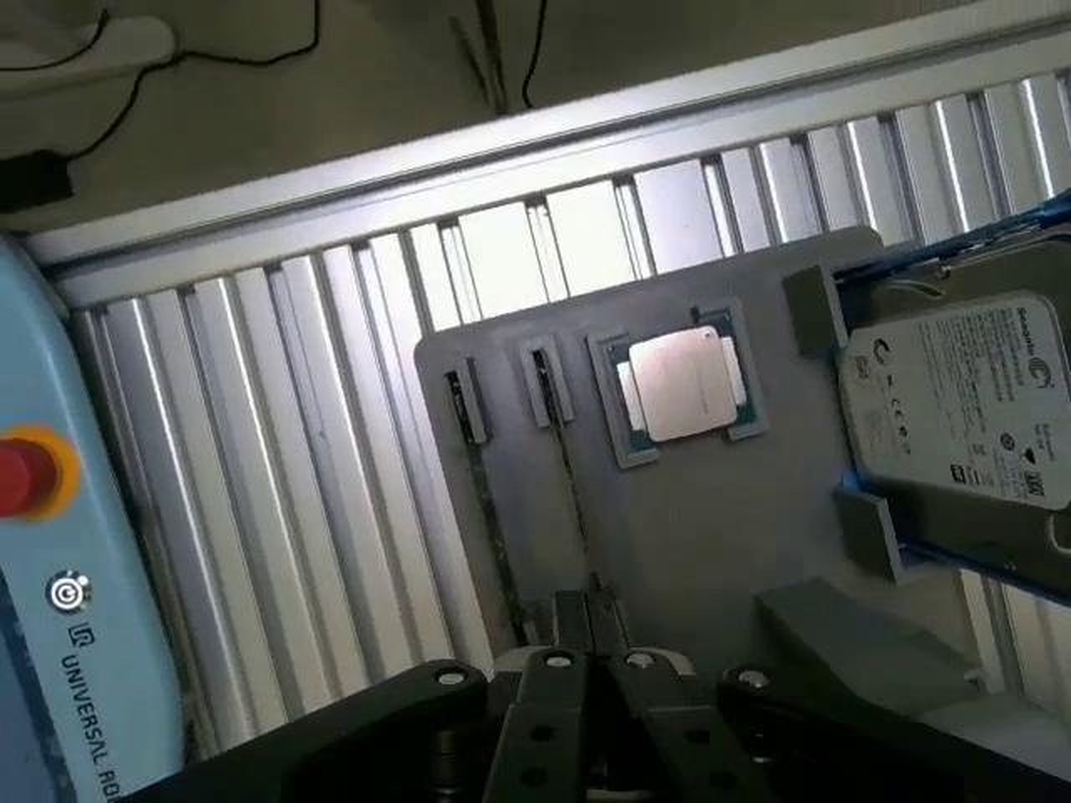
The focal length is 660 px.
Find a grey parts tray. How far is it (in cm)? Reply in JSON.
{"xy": [696, 522], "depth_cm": 28.4}
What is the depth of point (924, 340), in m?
0.212
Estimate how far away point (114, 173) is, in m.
1.133
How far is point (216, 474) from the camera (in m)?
0.291
